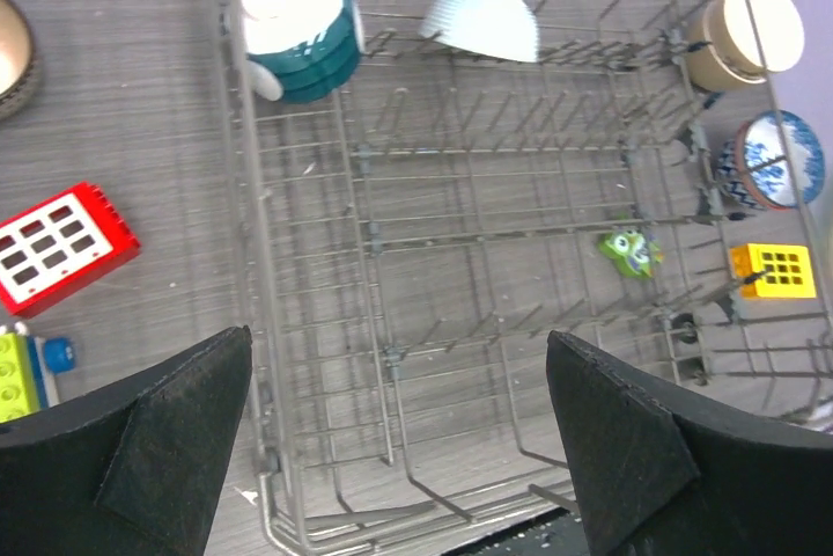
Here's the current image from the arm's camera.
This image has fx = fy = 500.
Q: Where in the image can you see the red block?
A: (48,246)
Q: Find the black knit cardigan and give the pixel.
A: no black knit cardigan visible
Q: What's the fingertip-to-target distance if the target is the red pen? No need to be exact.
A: not in the image
